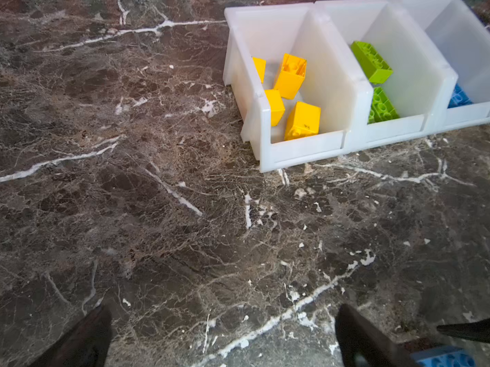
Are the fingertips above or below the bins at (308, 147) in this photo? below
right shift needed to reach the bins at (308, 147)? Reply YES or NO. YES
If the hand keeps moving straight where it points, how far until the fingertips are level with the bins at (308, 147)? 19.0 cm
